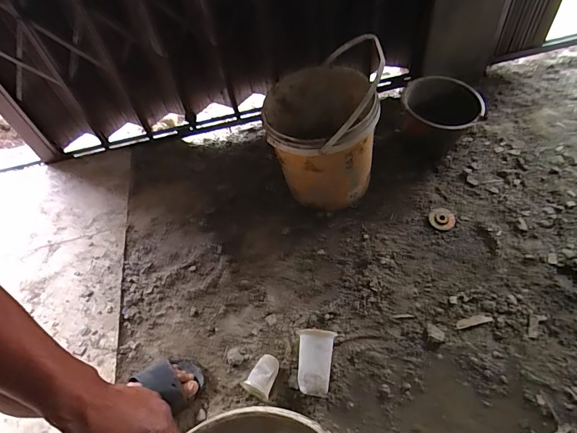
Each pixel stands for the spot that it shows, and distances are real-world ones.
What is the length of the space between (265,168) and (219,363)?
0.63 m

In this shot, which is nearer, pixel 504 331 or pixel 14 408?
pixel 14 408

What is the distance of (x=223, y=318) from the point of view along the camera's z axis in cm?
94.8

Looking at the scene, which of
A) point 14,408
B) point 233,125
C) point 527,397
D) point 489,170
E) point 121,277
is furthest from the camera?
point 233,125

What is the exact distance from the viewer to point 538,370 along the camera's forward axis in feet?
2.64

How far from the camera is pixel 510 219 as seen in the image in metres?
1.05

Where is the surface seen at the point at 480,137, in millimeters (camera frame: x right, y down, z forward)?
(660, -271, 1272)

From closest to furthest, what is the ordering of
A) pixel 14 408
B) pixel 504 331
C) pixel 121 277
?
pixel 14 408 < pixel 504 331 < pixel 121 277

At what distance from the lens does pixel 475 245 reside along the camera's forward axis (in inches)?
39.68

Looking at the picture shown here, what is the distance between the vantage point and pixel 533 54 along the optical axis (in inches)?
61.01

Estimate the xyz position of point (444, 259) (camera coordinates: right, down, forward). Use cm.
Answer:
(42.0, 11.5, 99.7)

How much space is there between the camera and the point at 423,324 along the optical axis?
2.938 ft

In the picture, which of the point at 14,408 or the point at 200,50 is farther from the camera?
the point at 200,50

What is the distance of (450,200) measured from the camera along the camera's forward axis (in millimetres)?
1120

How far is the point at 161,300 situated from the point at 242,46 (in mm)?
825

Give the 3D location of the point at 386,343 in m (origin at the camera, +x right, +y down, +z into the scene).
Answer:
(0.233, 0.301, 0.877)

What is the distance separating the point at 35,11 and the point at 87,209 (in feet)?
1.83

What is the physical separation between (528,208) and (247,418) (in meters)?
0.99

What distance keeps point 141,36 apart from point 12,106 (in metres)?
0.47

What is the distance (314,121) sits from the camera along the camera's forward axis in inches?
43.29

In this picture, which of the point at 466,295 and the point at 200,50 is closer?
the point at 466,295

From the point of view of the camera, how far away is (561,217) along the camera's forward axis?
103.0cm

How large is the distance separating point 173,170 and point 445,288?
0.94 meters
